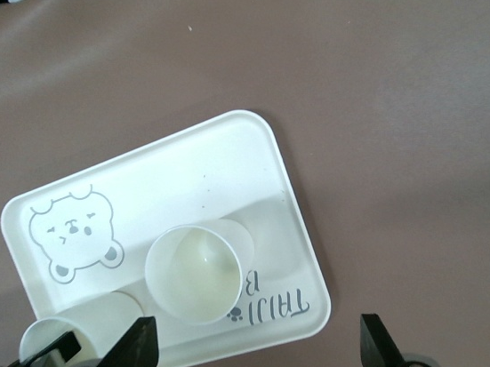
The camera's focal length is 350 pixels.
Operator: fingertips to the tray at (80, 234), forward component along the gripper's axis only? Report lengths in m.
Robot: 0.200 m.
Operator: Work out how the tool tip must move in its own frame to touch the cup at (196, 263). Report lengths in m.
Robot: 0.072 m left, 0.028 m down and 0.178 m forward.
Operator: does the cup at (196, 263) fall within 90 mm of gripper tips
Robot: No.
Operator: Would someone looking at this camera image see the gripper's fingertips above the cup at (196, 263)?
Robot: No.
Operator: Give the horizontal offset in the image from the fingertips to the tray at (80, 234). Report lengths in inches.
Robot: 7.9 in left.
